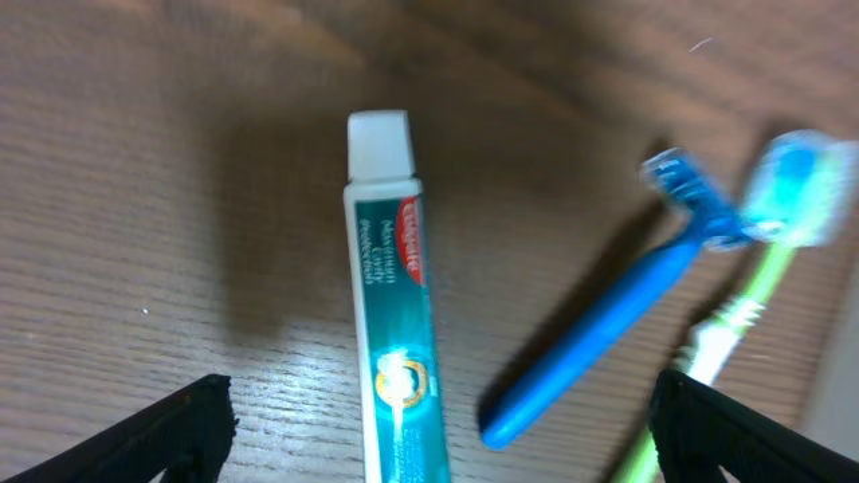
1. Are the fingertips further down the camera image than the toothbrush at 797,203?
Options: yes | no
yes
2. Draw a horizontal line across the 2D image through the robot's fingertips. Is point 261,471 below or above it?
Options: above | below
below
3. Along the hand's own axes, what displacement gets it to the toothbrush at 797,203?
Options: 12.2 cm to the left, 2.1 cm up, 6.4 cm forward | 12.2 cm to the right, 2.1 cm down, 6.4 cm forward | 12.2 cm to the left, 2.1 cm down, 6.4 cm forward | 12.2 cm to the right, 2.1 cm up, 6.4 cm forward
12.2 cm to the right, 2.1 cm up, 6.4 cm forward
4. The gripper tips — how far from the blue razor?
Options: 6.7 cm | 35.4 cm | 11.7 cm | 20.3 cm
11.7 cm
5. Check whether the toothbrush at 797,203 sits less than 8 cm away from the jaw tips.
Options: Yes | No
No
